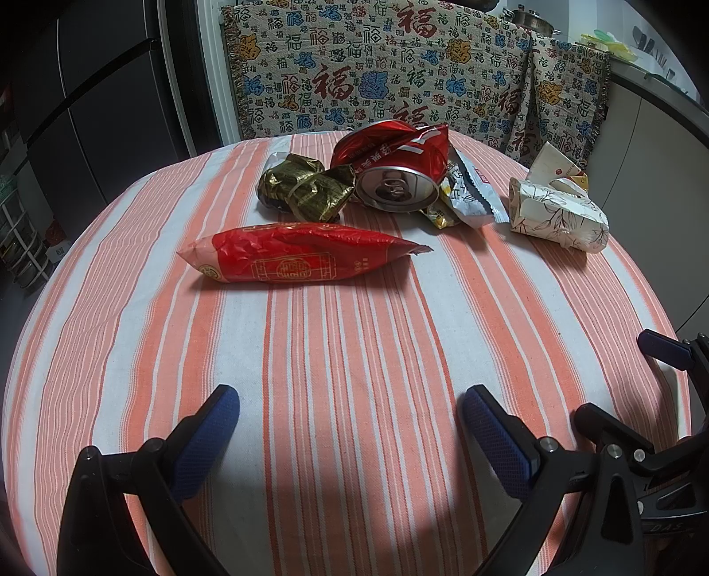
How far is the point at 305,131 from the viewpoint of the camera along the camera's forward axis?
713 mm

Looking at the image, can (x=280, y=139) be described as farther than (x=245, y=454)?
Yes

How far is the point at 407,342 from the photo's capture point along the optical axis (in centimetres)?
12.4

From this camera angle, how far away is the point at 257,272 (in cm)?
13.3

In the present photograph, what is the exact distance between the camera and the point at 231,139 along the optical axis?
0.660m

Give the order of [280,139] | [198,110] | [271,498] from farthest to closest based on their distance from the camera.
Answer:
1. [198,110]
2. [280,139]
3. [271,498]

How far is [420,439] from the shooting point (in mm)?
98

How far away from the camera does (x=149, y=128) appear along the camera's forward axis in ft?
1.749

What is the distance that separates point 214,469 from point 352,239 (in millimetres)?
121

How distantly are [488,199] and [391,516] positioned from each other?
0.589 feet

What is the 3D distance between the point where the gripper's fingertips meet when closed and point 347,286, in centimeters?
4.8

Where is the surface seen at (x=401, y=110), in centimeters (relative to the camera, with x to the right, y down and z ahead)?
(16.1, -60.5, 66.7)

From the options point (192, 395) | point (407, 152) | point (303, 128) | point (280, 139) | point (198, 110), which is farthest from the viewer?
point (303, 128)

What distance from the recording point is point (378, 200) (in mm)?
172

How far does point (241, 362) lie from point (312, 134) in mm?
292

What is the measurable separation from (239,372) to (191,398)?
1.11 inches

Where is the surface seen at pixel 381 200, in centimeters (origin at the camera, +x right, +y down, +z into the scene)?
(2.1, -7.1, 17.1)

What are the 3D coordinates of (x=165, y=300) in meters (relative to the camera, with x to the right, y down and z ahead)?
(-0.115, -0.004, 0.141)

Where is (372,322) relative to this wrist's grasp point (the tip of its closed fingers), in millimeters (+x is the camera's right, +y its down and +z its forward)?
(11, -27, 1)

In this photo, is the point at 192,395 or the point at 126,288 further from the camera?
the point at 126,288

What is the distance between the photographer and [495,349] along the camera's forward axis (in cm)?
12.1

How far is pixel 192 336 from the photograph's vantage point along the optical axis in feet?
0.414

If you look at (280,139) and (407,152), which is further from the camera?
(280,139)

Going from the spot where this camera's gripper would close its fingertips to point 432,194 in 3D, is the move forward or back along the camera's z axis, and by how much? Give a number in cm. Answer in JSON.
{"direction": "forward", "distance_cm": 2.4}

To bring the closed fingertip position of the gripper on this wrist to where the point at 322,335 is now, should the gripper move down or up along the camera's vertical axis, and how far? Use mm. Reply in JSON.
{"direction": "up", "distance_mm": 21}

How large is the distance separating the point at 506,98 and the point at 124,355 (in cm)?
110.1
